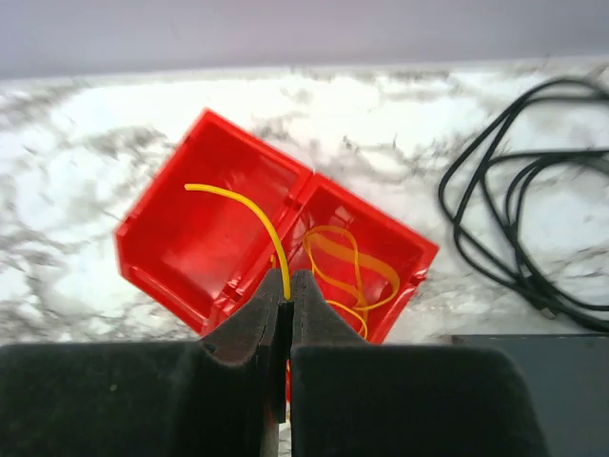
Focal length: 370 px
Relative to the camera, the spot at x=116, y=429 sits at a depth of 30 millimeters.
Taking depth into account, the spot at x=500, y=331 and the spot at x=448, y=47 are 298 millimeters apart.
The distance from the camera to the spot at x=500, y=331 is 349 millimeters.
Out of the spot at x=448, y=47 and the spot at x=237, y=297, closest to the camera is the spot at x=237, y=297.
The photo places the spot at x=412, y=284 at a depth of 292 millimeters.
